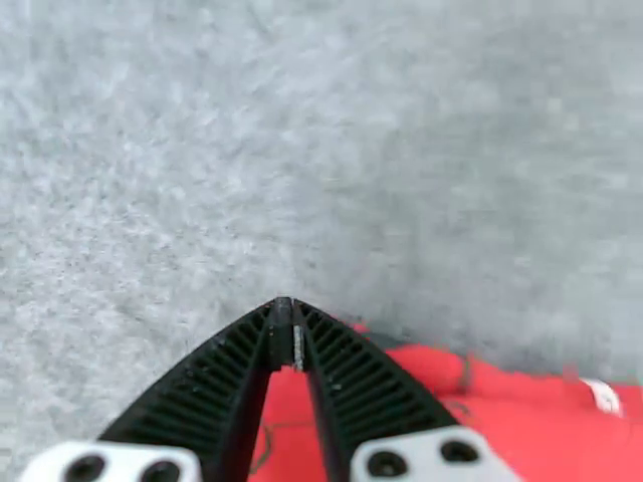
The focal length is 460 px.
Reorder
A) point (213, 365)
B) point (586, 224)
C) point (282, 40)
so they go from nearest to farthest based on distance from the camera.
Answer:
point (213, 365) → point (282, 40) → point (586, 224)

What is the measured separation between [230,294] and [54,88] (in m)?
0.090

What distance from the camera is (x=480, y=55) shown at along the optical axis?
0.539ft

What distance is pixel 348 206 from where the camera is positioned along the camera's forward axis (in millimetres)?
173

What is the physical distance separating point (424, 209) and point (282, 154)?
59 mm

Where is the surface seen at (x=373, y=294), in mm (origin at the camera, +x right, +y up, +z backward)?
(25, -23, -180)

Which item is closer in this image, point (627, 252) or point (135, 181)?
point (135, 181)

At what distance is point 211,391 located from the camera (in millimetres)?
93

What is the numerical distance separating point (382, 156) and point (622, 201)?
100 millimetres

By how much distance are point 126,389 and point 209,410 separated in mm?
102

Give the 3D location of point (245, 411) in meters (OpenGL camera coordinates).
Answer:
(-0.013, -0.037, -0.096)

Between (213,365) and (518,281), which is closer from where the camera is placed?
(213,365)

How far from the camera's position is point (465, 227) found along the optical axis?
179 mm

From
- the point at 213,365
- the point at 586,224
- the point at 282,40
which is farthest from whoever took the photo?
the point at 586,224

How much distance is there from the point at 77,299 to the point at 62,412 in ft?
0.144

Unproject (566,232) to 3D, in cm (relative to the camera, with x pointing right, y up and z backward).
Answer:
(10.2, 0.1, -18.3)

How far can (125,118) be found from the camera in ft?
0.503

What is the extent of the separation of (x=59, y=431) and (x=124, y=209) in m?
0.087

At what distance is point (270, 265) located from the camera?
0.566ft

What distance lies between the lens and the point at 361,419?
8.5 centimetres

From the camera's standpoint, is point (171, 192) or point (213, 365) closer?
point (213, 365)

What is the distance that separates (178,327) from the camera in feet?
0.563

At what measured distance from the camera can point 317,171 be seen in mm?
168
